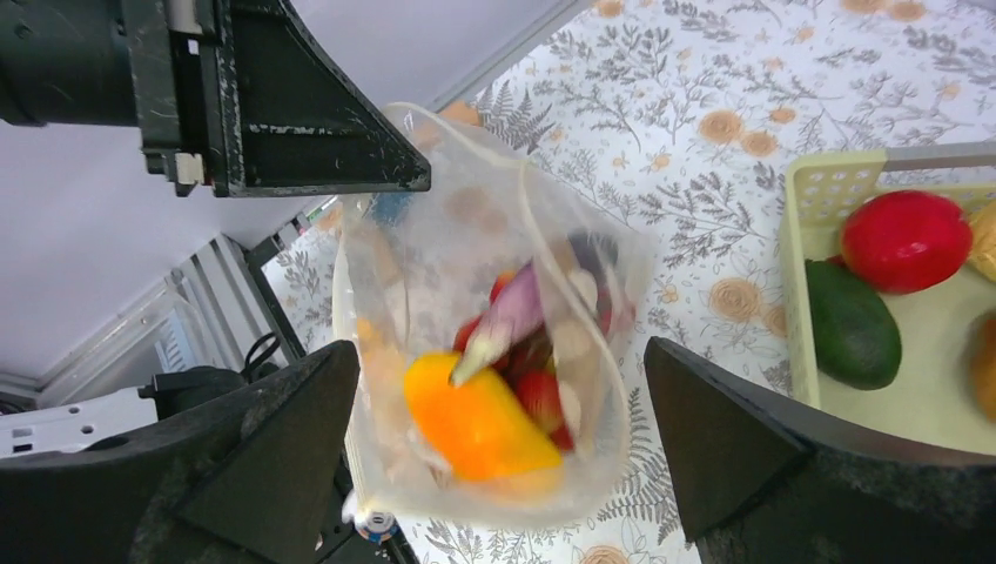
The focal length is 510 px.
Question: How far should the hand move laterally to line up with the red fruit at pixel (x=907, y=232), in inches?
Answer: Right: 10.7 in.

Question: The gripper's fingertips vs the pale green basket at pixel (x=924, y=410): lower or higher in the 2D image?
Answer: Higher.

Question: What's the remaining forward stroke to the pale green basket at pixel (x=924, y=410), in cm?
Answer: About 7.7 cm.

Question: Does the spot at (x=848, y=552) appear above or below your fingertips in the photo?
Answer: Below.

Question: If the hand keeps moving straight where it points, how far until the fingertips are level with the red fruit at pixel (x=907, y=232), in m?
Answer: About 0.163 m.

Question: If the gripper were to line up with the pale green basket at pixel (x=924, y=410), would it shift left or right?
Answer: Right.

